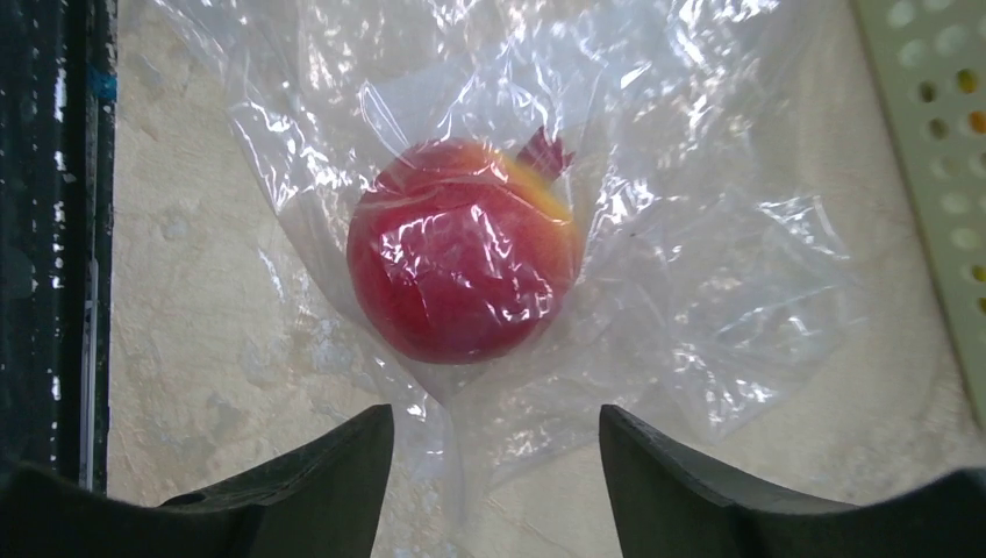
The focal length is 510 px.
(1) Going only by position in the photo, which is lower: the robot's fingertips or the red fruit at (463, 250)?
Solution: the robot's fingertips
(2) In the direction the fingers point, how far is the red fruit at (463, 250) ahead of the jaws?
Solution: about 30 mm
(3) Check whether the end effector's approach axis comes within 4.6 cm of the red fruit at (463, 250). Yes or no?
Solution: yes
